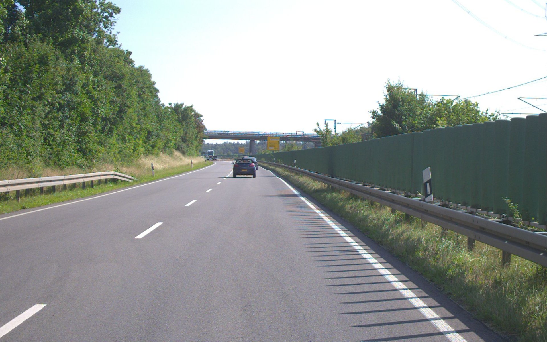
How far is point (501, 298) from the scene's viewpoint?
949 cm

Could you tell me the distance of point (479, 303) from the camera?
981cm

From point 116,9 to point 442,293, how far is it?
5135 centimetres

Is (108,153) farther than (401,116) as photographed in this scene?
Yes

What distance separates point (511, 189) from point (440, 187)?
138 inches

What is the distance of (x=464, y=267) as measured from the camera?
40.7ft

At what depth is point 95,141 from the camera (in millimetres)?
58863

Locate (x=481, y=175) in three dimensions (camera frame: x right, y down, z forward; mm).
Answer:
(2952, 113, 13766)

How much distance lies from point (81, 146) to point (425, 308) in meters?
45.5

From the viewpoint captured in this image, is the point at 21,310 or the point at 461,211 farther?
the point at 461,211

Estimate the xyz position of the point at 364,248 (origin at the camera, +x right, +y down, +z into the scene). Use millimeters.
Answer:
(1555, 1336, 16311)

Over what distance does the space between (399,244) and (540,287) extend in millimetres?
5909

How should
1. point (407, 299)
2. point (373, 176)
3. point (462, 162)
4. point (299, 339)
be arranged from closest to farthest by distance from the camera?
point (299, 339)
point (407, 299)
point (462, 162)
point (373, 176)

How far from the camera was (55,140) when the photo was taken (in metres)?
49.7

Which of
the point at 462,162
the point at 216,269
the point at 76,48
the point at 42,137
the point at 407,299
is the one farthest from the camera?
the point at 76,48

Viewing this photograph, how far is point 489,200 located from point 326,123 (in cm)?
6464

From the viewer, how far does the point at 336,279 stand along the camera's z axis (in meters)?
11.9

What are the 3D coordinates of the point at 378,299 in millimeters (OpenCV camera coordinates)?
(1128, 1392, 10347)

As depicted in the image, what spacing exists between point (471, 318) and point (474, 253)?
4.55 m

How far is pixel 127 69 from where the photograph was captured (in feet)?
224

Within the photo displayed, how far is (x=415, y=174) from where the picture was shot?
19.7 meters

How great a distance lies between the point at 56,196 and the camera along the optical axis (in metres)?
31.4

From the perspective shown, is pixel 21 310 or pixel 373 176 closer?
pixel 21 310
